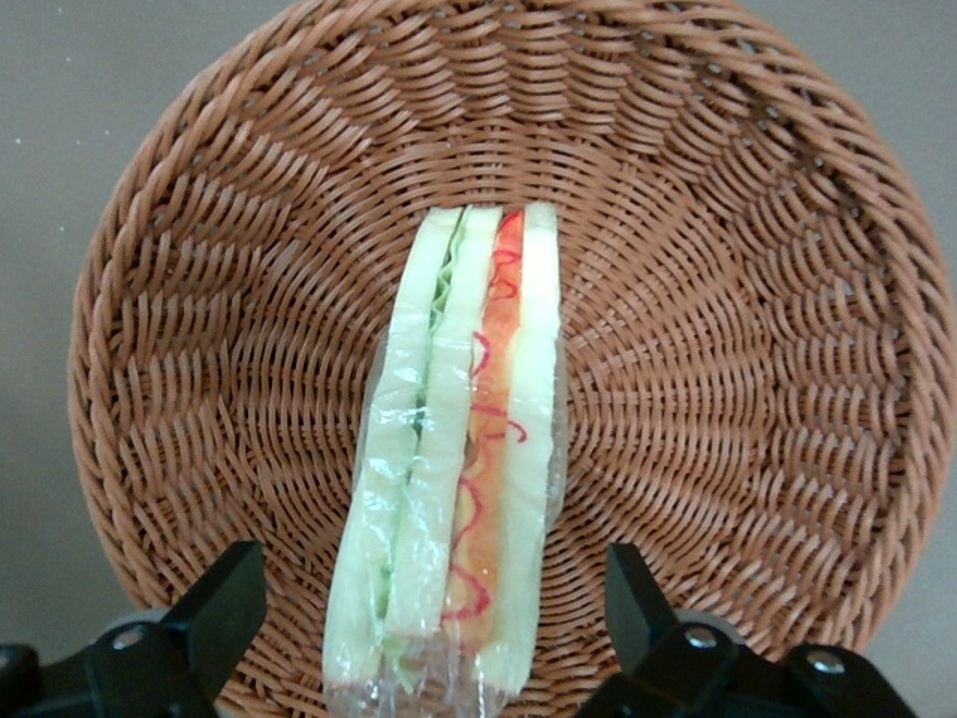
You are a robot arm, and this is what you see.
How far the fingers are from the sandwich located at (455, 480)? Roughly 0.032 m.
